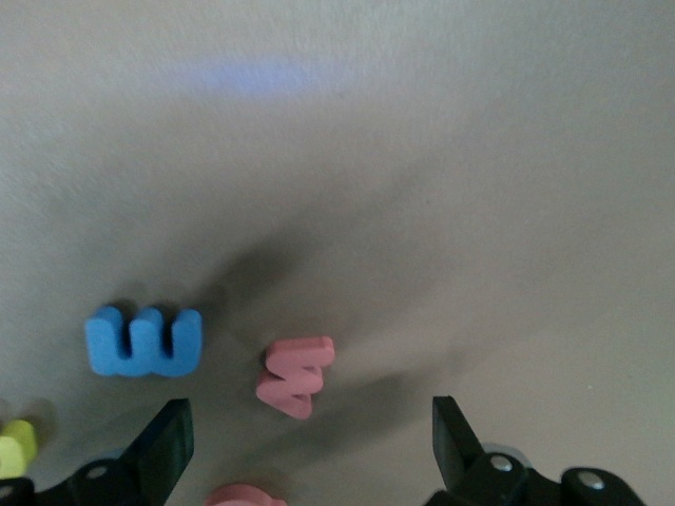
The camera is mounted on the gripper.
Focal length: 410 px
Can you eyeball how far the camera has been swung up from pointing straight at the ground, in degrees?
approximately 25 degrees

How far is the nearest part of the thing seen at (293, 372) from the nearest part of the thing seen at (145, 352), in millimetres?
approximately 23 mm

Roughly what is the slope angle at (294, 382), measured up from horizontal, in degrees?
approximately 5 degrees

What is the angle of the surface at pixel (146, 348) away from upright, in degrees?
approximately 89 degrees

